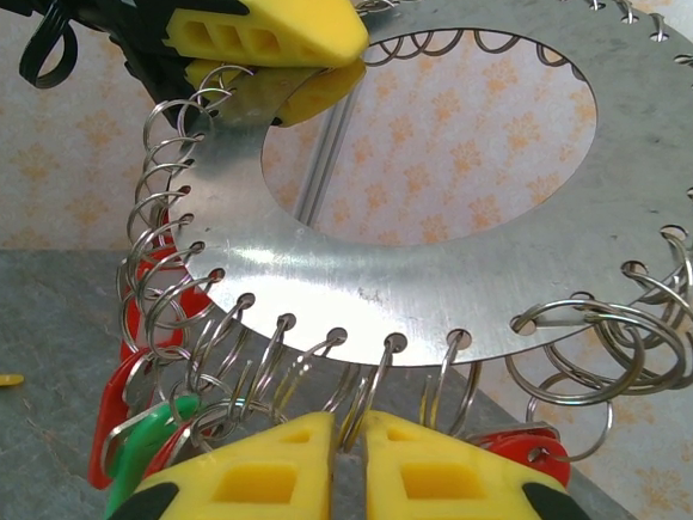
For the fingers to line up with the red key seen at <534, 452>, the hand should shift 0.04 meters to the right.
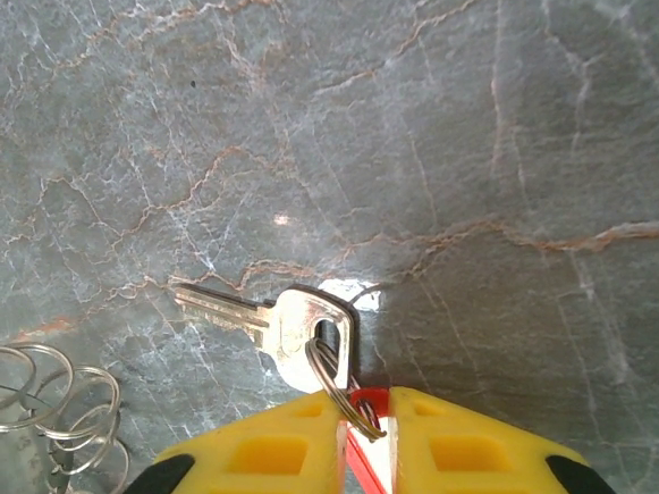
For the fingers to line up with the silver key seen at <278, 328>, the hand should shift 0.02 meters to the left.
